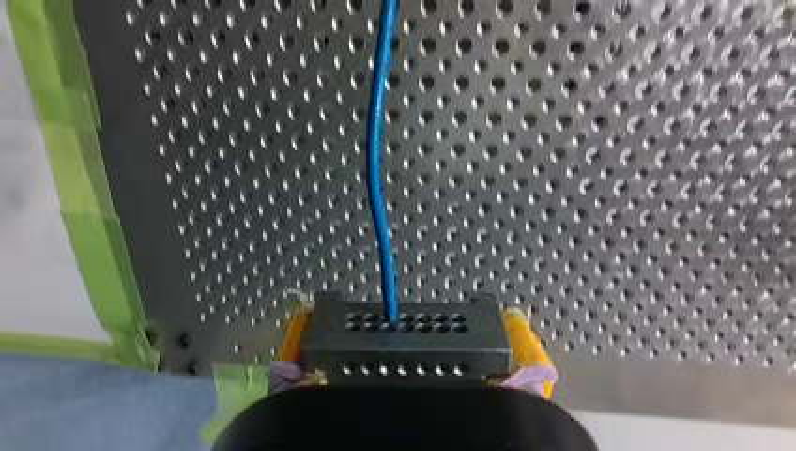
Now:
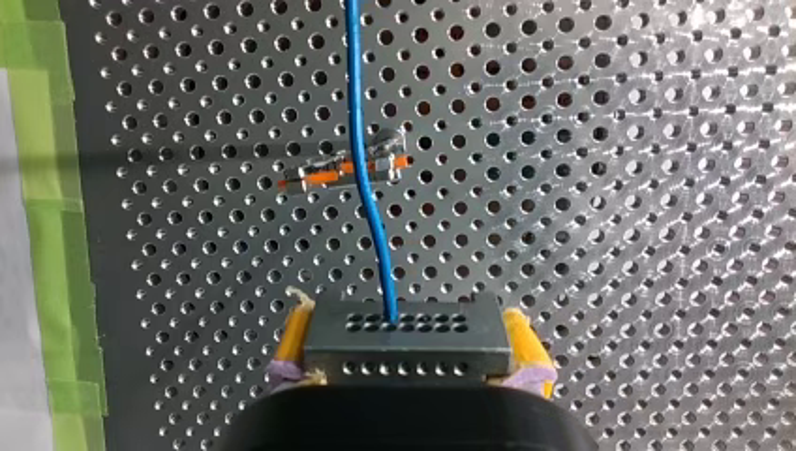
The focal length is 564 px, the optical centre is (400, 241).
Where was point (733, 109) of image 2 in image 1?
out of view
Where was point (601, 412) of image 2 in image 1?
[641, 149]
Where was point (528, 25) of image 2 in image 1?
out of view
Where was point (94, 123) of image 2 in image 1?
out of view
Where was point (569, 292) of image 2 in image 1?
[634, 0]
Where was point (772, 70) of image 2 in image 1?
out of view
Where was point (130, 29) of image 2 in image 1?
out of view
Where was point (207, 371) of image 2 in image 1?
[205, 83]
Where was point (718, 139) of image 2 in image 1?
out of view
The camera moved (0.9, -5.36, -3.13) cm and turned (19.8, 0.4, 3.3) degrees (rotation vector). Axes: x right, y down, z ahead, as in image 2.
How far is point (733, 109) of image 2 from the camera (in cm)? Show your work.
Match in image 1: out of view, so can't triangulate
Depth ≈ 31.2 cm
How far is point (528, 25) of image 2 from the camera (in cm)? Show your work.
Match in image 1: out of view, so can't triangulate
Depth ≈ 31.5 cm
